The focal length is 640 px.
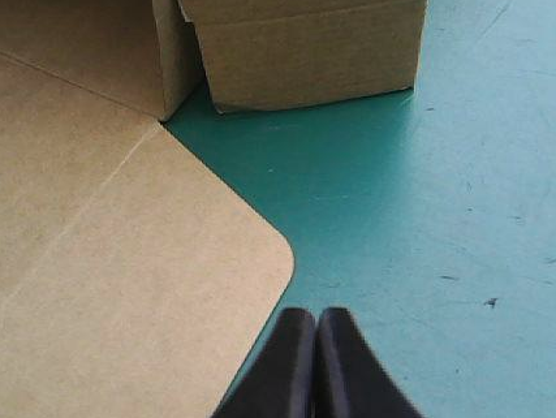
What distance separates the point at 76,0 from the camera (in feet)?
1.172

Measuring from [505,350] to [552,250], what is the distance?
5.0cm

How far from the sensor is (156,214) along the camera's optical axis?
283mm

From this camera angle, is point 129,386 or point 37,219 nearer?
point 129,386

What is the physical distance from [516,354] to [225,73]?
0.563ft

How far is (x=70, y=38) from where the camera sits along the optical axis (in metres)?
0.342

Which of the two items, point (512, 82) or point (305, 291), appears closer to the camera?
point (305, 291)

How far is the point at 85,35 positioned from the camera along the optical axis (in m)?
0.342

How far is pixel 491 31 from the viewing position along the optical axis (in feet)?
1.083

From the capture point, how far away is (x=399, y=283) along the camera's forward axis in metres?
0.260

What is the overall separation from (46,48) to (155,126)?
0.082 meters

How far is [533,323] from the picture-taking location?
24.8cm

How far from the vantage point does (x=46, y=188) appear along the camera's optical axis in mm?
293

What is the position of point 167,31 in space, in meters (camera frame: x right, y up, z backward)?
(-0.047, 0.076, -0.276)

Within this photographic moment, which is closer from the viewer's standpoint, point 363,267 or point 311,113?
point 363,267

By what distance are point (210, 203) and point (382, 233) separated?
0.250 feet

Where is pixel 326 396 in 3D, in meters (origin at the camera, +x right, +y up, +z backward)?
(0.007, -0.027, -0.093)

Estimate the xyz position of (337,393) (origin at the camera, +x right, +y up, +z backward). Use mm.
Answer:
(8, -25, -89)

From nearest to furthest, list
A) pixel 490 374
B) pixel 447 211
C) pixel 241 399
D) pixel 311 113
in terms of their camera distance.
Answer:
pixel 241 399 < pixel 490 374 < pixel 447 211 < pixel 311 113

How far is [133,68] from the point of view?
328 mm

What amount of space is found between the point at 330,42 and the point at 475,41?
0.294 ft

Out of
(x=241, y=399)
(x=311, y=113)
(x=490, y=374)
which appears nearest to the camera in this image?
(x=241, y=399)

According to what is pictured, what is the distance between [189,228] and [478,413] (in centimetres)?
13.6
